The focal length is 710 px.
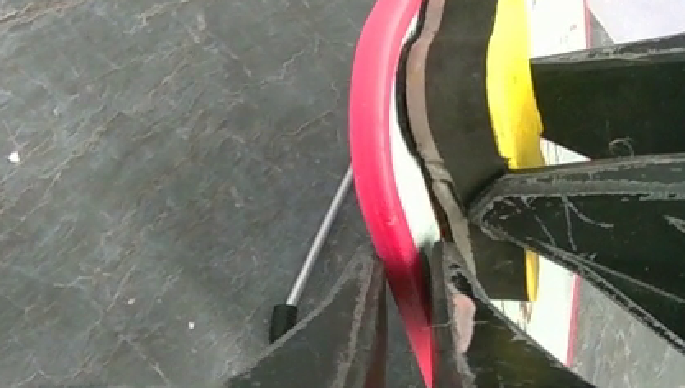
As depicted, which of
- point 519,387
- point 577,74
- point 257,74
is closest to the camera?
point 519,387

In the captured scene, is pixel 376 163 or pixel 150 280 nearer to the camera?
pixel 376 163

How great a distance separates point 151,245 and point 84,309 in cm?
3.9

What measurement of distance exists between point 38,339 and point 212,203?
0.095 m

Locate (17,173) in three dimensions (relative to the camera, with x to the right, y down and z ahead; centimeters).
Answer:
(-12.7, -0.8, 29.4)

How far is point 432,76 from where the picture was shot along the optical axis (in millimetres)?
128

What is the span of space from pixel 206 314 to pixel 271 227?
5.7 centimetres

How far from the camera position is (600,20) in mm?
693

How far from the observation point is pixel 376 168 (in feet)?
0.412

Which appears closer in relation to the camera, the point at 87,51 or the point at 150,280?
the point at 150,280

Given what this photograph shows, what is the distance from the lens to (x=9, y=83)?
308 millimetres

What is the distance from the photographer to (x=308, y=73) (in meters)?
0.407

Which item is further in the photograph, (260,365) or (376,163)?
(376,163)

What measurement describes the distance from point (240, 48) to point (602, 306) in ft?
0.917

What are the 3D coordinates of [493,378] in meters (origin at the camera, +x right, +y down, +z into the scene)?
(0.017, 0.021, 0.080)

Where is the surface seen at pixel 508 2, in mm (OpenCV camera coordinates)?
(33, -38, 136)

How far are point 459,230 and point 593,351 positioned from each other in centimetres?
32.3

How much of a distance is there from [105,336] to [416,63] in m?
0.200

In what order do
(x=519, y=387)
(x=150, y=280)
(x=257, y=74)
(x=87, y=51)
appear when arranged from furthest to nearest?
1. (x=257, y=74)
2. (x=87, y=51)
3. (x=150, y=280)
4. (x=519, y=387)

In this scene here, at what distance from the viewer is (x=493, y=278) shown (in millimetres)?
159

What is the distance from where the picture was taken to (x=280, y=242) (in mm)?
344

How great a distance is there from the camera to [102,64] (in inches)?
13.30

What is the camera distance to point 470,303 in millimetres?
107
